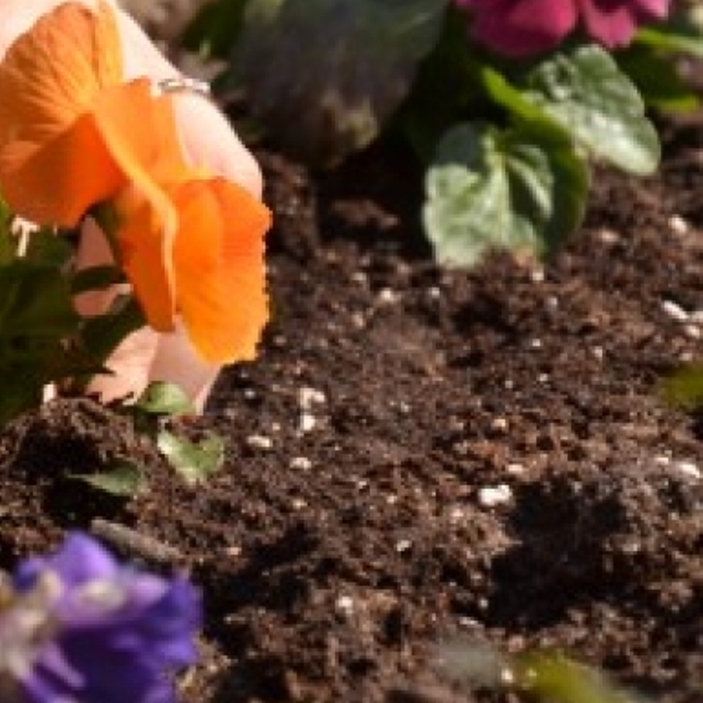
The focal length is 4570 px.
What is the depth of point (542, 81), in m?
0.945
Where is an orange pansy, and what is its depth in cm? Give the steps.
Pixel: (132, 173)
Edges: (15, 41), (259, 337)
Span in the image = √((259 − 15)² + (337 − 41)²) = 384 px
True span ≈ 6.3 cm
Distance = focal length × true span ÷ span in the image = 4570 × 6.3 ÷ 384 = 75.0 cm
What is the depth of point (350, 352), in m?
0.883
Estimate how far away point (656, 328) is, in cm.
88.9
